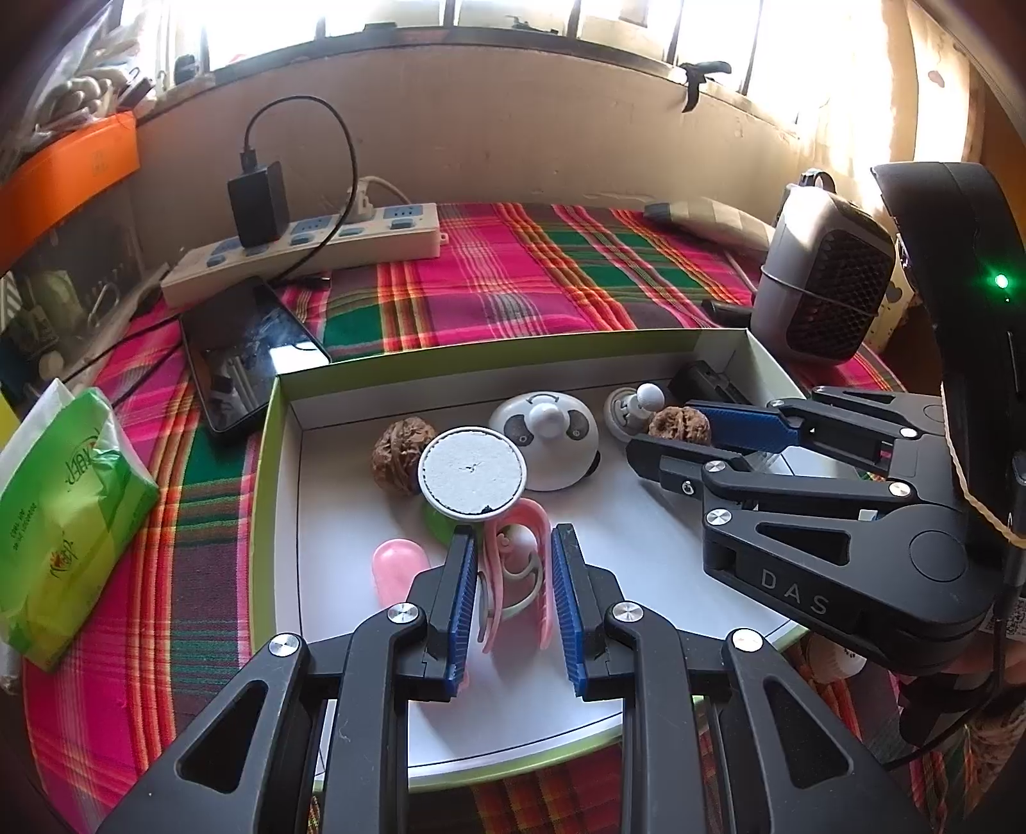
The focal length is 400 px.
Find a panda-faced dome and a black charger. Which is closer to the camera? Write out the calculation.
Panda-faced dome: pixel (546, 443), depth ≈ 15.0 cm
Black charger: pixel (257, 203), depth ≈ 22.1 cm
Comparison: 15.0 < 22.1
Closer: panda-faced dome
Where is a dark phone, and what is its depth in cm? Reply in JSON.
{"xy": [247, 360], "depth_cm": 18.2}
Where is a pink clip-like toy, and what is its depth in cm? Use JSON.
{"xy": [517, 565], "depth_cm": 12.3}
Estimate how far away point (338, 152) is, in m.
0.32
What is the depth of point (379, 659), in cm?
6.4
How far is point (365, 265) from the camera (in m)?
0.27
